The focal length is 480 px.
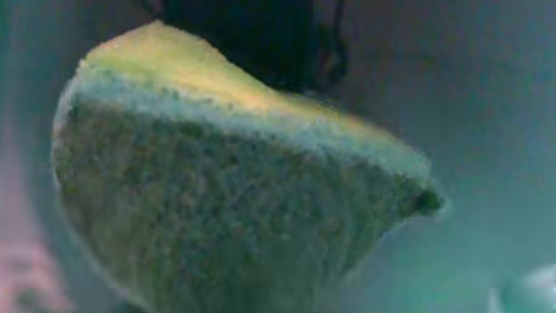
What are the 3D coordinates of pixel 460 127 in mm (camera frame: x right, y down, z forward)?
(39, -6, 109)

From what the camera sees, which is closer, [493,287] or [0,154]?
[0,154]

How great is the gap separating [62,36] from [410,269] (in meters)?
0.094

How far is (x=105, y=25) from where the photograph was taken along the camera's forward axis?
9.5 cm

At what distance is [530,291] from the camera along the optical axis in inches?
4.80

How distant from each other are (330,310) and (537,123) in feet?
0.206

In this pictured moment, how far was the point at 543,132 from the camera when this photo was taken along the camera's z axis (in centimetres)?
11.1

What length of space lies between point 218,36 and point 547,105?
72 mm

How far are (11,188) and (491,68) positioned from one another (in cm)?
10.8

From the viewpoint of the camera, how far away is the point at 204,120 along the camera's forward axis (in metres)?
0.073

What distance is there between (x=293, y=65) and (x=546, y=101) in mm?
55

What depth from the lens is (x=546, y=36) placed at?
0.347ft

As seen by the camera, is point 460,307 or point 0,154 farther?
point 460,307

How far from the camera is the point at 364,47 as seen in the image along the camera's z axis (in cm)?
10.2

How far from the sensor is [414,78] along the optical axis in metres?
0.105

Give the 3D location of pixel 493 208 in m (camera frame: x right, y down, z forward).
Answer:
(0.049, 0.012, 0.115)

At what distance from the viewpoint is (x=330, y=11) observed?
0.100 metres

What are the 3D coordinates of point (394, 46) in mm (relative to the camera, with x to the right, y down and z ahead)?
(23, -23, 103)

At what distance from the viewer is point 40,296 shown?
109mm
